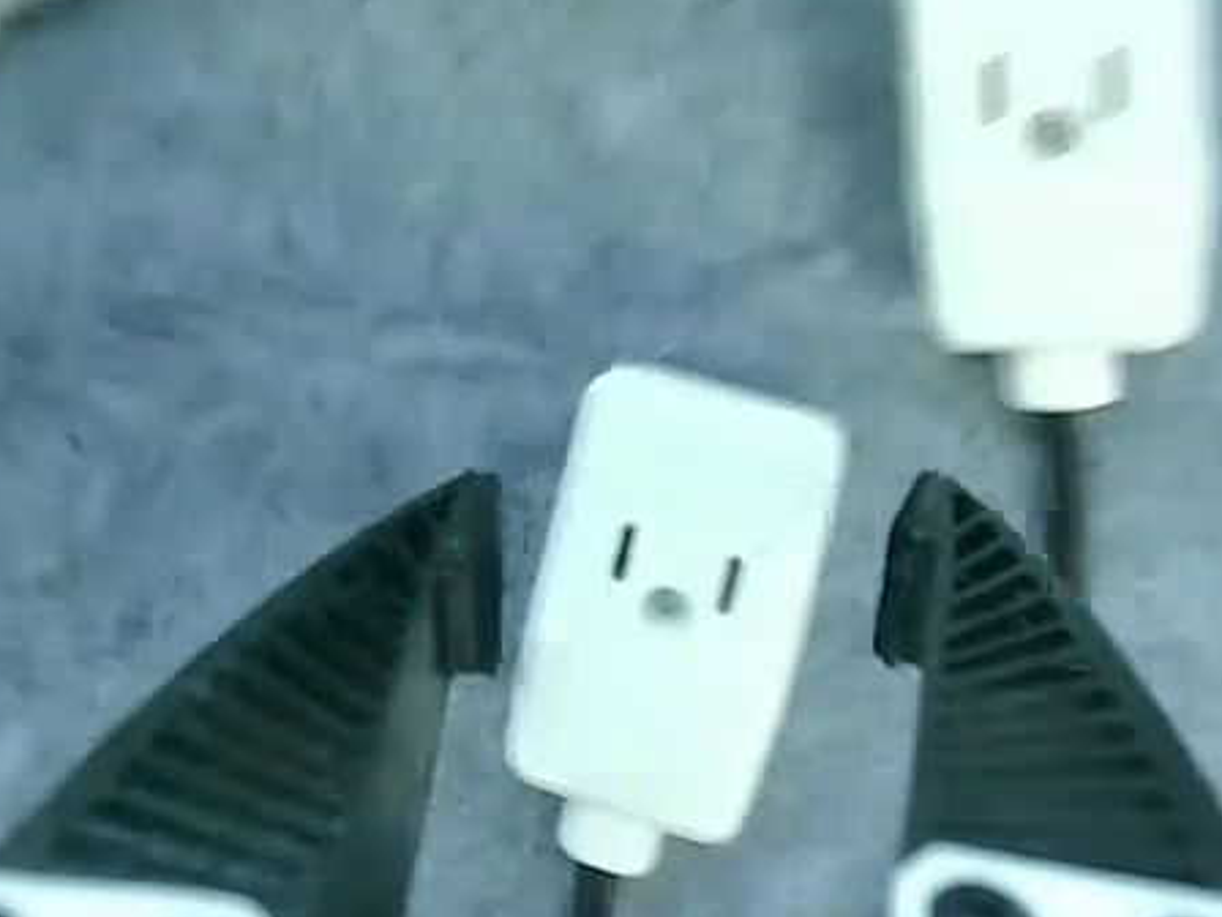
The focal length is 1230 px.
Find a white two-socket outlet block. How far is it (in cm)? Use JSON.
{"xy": [1054, 17], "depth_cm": 15.6}
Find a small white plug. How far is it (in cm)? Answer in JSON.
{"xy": [696, 498], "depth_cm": 15.1}
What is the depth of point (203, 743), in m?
0.089
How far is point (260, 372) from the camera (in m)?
0.179
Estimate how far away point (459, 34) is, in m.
0.183
